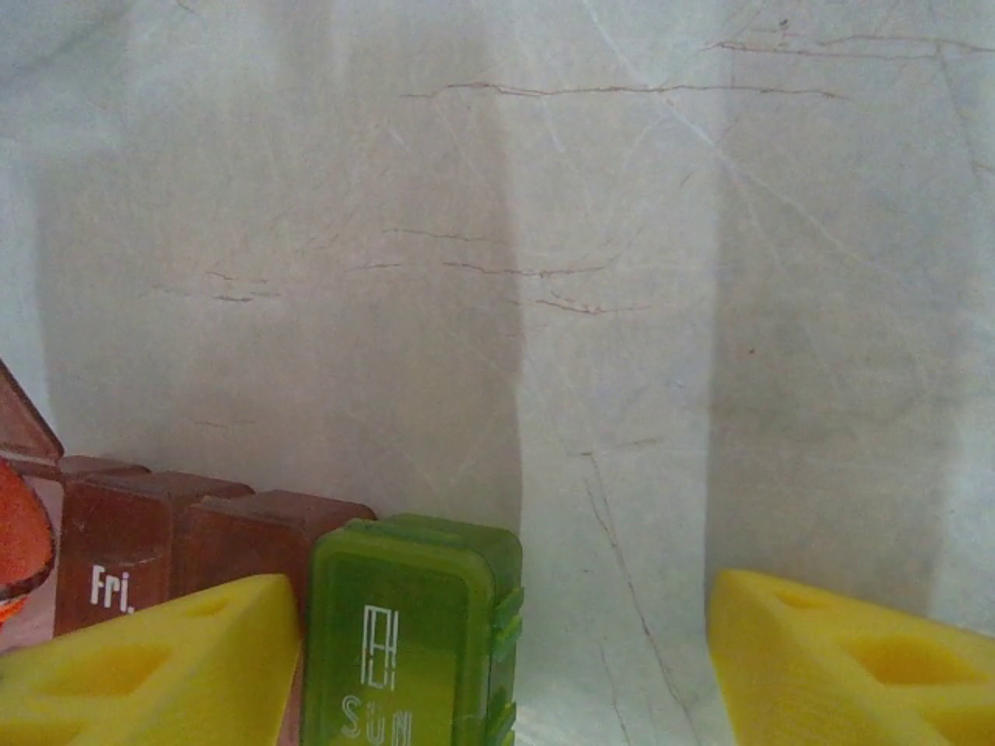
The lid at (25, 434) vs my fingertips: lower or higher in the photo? Higher
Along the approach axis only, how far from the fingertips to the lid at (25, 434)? 3.1 centimetres
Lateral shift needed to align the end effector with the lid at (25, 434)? Left: 9.1 centimetres
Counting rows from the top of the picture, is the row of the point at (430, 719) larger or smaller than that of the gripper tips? Larger
